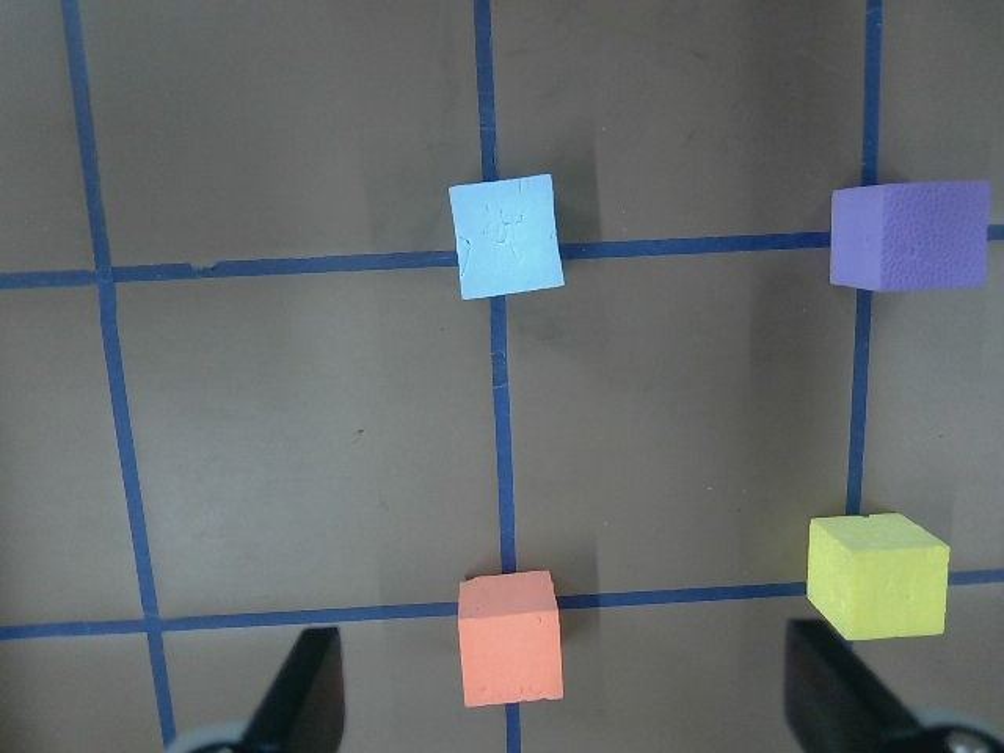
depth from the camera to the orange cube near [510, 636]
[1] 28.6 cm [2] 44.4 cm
2

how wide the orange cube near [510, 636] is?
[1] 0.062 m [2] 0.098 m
1

